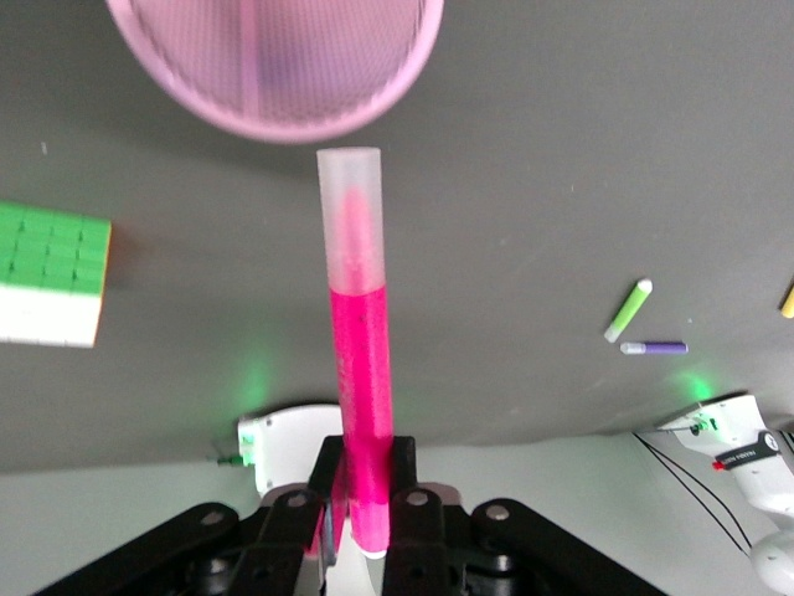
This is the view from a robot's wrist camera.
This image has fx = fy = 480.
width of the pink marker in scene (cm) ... 1.5
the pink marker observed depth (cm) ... 12.1
